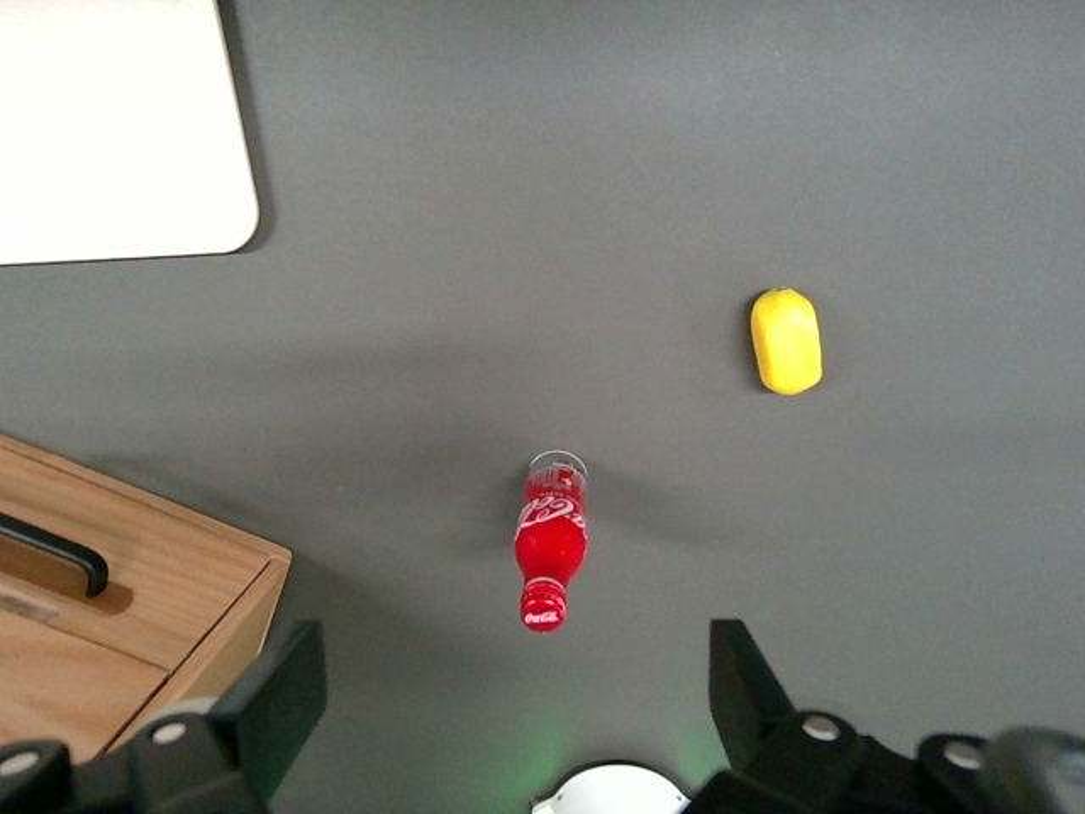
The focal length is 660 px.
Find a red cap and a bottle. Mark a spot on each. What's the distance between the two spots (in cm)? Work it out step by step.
Red cap: pixel (545, 594), depth: about 39.9 cm
Bottle: pixel (551, 533), depth: about 44.7 cm
Offset across the image: about 2.9 cm
Depth offset = 44.7 - 39.9 = 4.8 cm
Distance = sqrt(offset across the image^2 + depth offset^2) = sqrt(2.9^2 + 4.8^2) = 5.6 cm
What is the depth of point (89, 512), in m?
0.55
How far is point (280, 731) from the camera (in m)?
0.12
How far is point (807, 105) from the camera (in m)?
0.46
